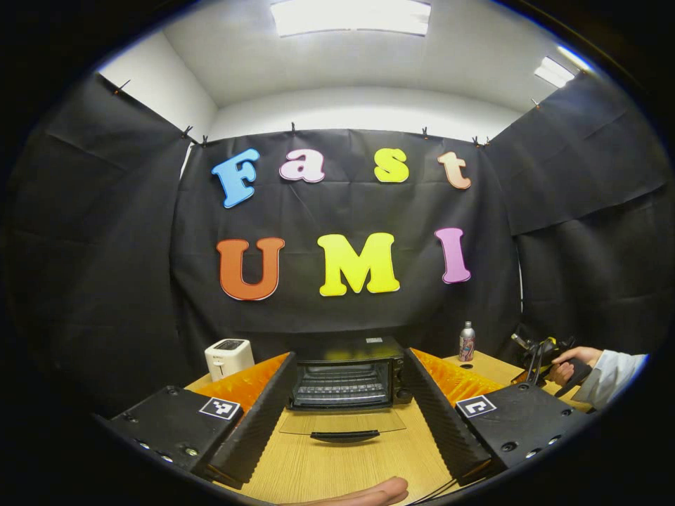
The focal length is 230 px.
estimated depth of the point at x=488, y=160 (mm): 1177
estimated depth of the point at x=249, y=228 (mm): 1010
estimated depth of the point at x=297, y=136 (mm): 1134
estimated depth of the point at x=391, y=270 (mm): 1036
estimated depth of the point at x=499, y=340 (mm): 937
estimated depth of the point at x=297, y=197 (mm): 1067
